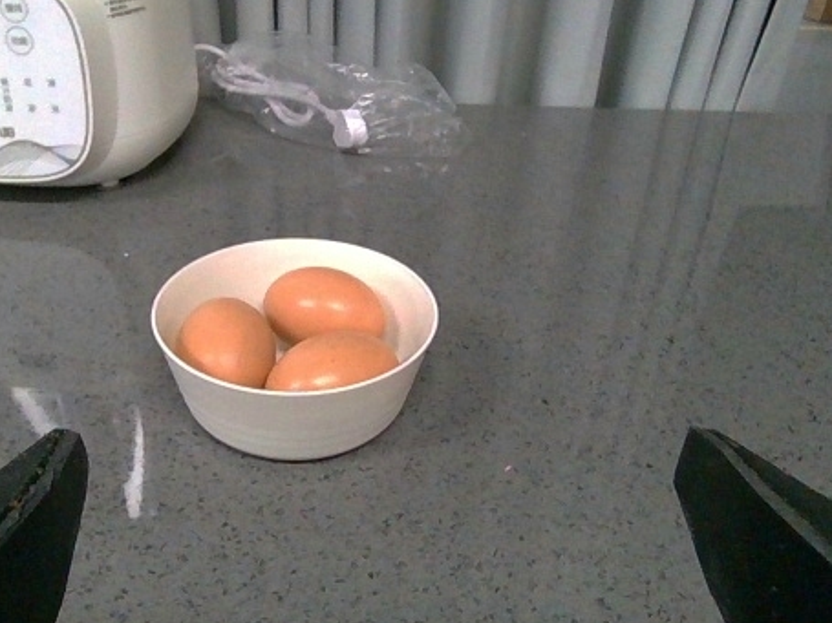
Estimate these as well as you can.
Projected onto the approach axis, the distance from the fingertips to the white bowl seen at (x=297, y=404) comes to 0.13 meters.
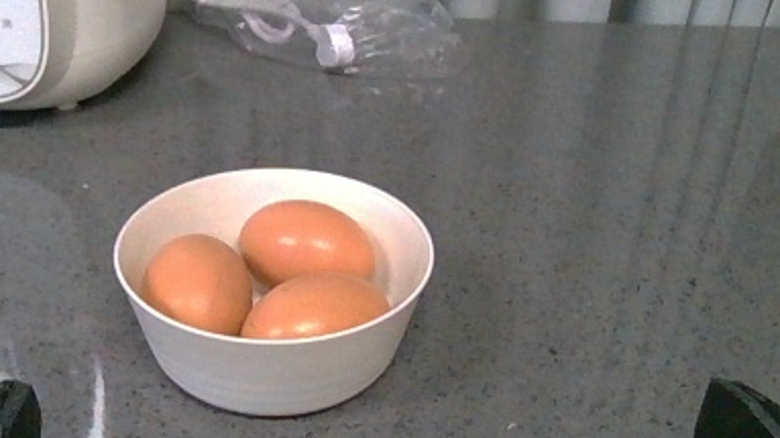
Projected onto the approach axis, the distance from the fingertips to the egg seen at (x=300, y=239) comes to 0.20 meters.
